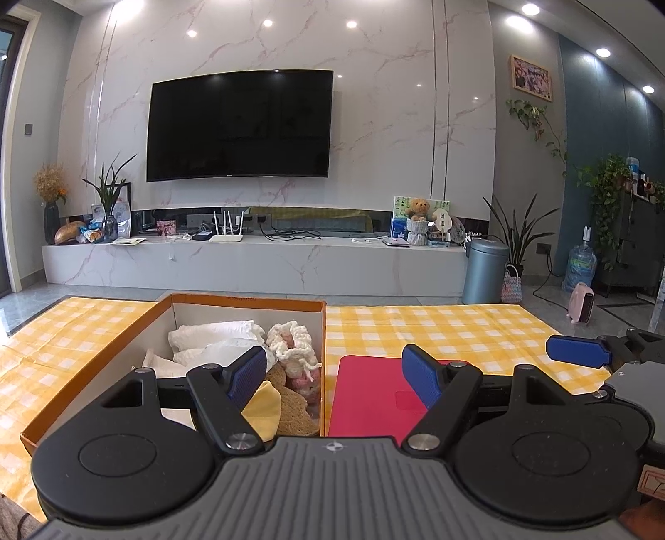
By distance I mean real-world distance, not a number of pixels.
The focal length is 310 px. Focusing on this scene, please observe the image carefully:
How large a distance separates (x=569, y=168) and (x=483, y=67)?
42.83 inches

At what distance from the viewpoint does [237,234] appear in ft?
6.18

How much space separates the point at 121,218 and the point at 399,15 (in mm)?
2429

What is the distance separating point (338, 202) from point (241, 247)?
673 mm

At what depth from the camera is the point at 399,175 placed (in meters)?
1.91

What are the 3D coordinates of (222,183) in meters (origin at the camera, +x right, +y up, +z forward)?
(-0.715, 0.604, 1.859)

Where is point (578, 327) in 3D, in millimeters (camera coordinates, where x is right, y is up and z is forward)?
(1495, -308, 1442)

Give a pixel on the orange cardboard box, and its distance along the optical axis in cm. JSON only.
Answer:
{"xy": [249, 300], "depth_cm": 38.7}

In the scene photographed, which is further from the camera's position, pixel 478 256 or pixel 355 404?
pixel 478 256

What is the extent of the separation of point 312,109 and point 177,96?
0.90 meters

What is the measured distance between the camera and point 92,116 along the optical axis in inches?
62.90

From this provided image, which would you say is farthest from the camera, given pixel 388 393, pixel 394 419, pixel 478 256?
pixel 478 256

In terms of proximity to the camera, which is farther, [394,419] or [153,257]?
[153,257]

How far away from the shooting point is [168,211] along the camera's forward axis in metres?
1.89

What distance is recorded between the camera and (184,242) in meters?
1.71

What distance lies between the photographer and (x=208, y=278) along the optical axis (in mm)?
1778

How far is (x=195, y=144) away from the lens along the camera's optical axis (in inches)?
66.11

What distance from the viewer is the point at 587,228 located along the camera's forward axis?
6.368 ft
